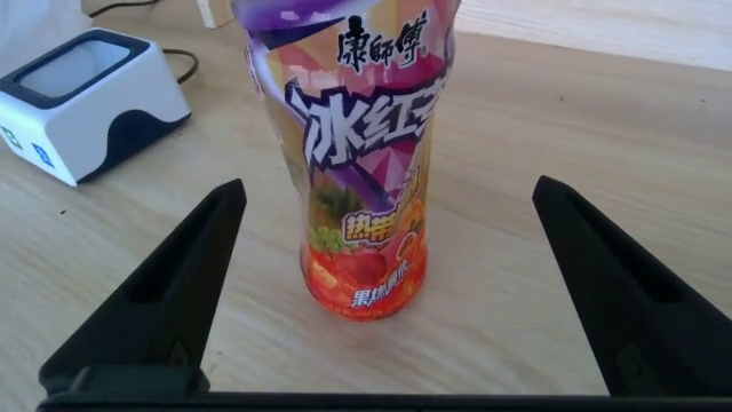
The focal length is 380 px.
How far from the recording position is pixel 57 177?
27.1 centimetres

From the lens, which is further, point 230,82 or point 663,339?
point 230,82

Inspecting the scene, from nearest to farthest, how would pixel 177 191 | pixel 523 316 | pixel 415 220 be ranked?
pixel 415 220
pixel 523 316
pixel 177 191

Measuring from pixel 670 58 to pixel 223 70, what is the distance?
0.438m

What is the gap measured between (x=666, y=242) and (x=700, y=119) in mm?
144

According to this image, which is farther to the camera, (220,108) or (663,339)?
(220,108)

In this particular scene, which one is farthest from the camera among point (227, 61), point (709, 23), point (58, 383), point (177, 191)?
point (227, 61)

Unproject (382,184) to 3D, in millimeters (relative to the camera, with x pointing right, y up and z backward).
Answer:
(5, 7, -118)

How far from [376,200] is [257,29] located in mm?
62

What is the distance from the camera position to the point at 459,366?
0.172m

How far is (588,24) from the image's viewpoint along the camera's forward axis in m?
0.361

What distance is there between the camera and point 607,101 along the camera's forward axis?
1.008 ft

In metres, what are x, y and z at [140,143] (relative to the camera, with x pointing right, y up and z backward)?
(-0.179, 0.051, -0.294)

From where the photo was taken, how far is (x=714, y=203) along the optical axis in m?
0.232

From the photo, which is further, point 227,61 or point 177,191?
point 227,61

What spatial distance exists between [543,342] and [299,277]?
5.04 inches

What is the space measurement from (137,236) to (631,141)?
350 mm

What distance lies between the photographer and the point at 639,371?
7.4 cm

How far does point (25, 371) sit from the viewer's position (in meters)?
0.182

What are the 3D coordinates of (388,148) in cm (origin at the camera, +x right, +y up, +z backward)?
(0.7, 1.7, -10.7)

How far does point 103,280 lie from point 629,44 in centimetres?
47.1

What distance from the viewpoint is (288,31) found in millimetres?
79

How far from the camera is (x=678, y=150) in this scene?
26.5 centimetres
